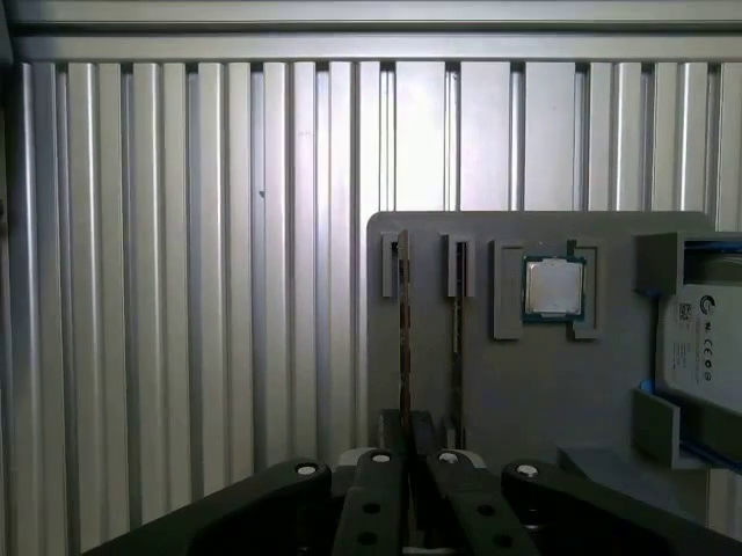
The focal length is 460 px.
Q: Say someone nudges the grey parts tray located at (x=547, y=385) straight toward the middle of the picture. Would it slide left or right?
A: left
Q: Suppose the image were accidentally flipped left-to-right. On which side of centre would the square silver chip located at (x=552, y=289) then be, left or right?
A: left
